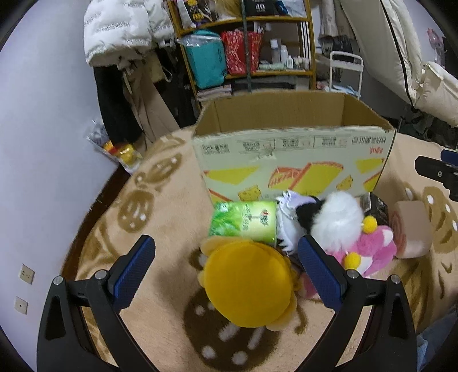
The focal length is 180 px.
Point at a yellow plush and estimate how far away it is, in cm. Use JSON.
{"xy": [249, 286], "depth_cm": 13.0}
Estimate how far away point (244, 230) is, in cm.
18.3
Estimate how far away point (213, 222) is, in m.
0.201
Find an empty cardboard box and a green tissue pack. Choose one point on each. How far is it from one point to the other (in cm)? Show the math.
Empty cardboard box: pixel (292, 154), depth ≈ 17.3 cm
Green tissue pack: pixel (243, 220), depth ≈ 19.1 cm
Difference in the image plane ≈ 8.6 cm
Depth difference = 19.1 - 17.3 = 1.8 cm
Straight-line distance = √(difference in the image plane² + depth difference²) = √(8.6² + 1.8²) = 8.8 cm
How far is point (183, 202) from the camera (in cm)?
27.4
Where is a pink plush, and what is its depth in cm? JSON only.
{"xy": [369, 252], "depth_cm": 11.6}
